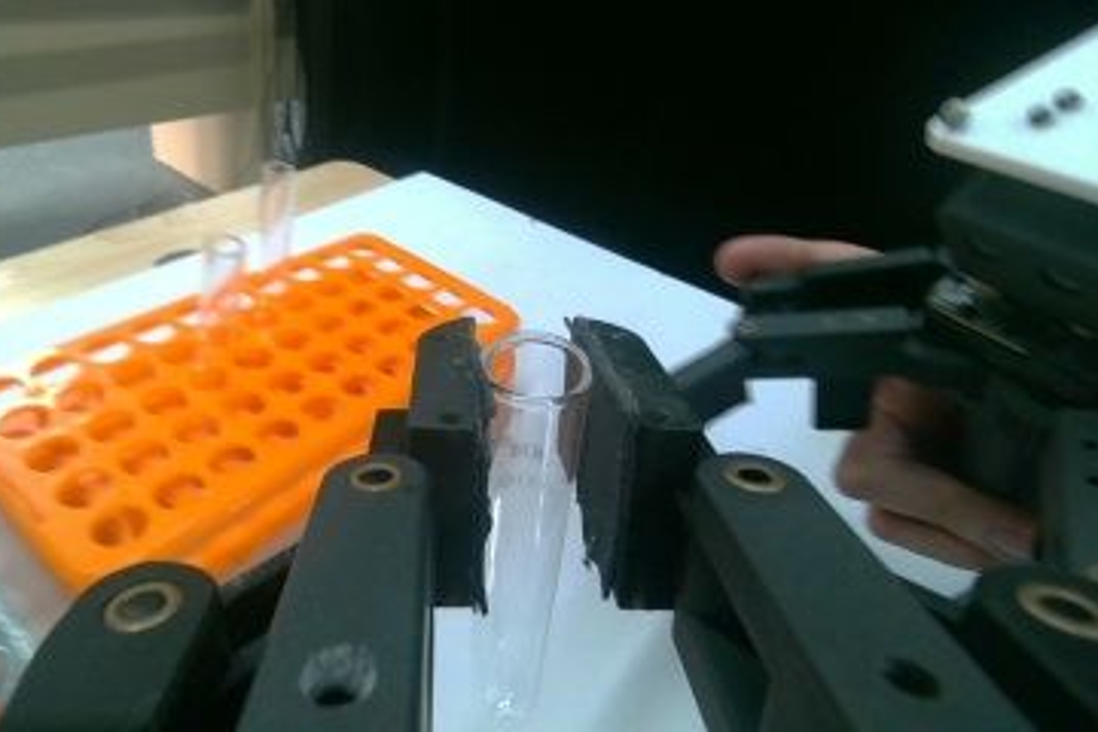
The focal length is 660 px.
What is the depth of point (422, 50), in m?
1.36
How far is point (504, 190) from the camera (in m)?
1.35
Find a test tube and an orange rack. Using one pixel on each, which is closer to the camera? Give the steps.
Test tube: at (535, 364), depth ~ 10.1 cm
Orange rack: at (150, 443), depth ~ 25.2 cm
Compare the depths: 10.1 < 25.2
Closer: test tube
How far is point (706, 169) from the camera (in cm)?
104.9
